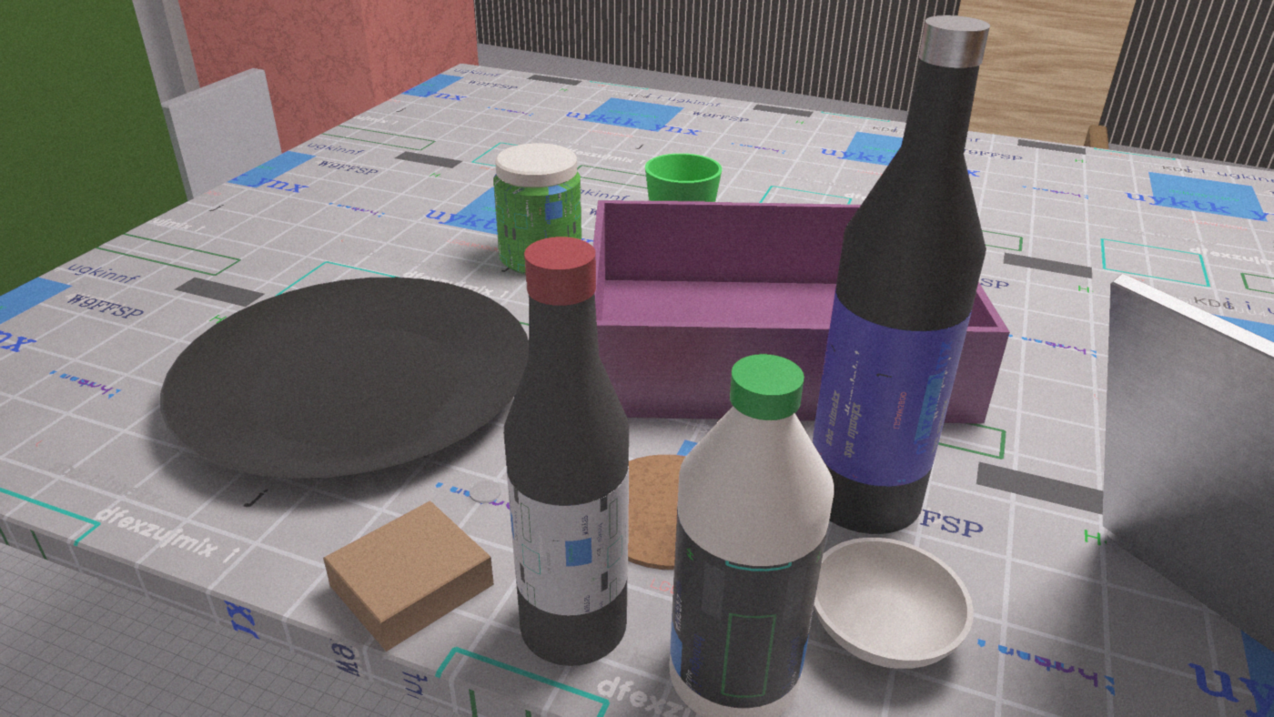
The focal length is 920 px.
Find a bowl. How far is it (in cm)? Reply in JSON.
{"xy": [892, 602], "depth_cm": 52.4}
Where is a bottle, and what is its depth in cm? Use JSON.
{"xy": [567, 468], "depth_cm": 41.4}
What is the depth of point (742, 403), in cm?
38.0
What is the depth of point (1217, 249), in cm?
91.7
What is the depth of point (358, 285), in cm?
79.0
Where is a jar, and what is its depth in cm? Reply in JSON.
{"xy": [535, 198], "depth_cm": 80.3}
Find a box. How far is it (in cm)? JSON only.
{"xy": [409, 573], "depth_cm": 51.0}
